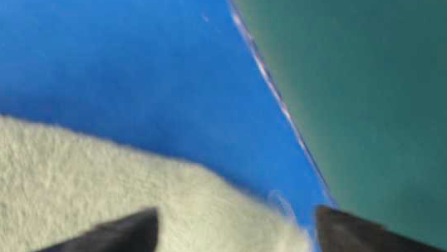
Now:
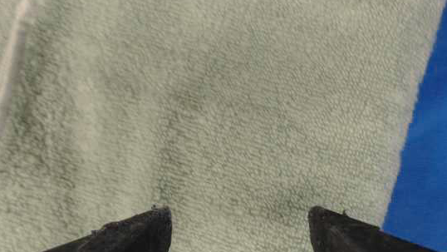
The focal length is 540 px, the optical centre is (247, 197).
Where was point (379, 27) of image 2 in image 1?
out of view
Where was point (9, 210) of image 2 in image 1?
out of view
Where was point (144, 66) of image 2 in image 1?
out of view
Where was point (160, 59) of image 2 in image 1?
out of view
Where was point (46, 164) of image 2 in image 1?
out of view
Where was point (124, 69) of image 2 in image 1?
out of view
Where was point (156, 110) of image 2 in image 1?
out of view
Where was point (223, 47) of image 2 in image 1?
out of view
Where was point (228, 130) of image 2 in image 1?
out of view
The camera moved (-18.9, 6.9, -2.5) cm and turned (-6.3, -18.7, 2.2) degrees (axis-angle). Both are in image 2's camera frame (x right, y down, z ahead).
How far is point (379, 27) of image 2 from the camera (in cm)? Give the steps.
Match in image 1: out of view, so can't triangulate
Depth ≈ 22.9 cm
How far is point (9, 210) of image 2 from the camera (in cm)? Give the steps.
Match in image 1: out of view, so can't triangulate
Depth ≈ 23.9 cm
